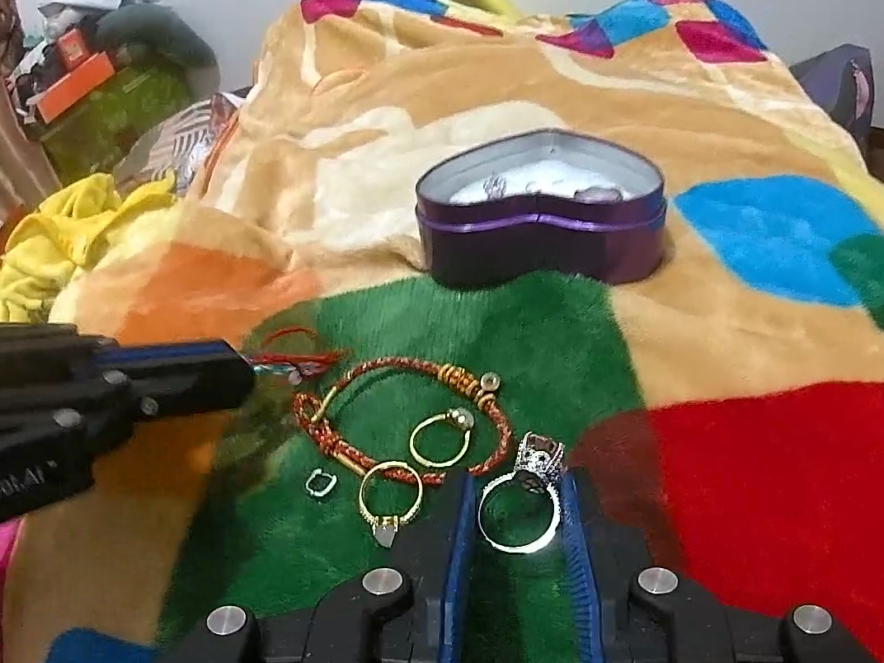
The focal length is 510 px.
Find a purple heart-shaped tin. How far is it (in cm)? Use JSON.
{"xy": [542, 228], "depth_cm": 18.2}
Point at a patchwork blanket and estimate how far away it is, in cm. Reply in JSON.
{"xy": [814, 474], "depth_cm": 12.2}
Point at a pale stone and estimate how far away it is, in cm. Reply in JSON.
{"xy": [390, 496], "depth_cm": 14.2}
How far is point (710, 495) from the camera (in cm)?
12.7
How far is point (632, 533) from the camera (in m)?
0.09
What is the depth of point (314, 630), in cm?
6.2
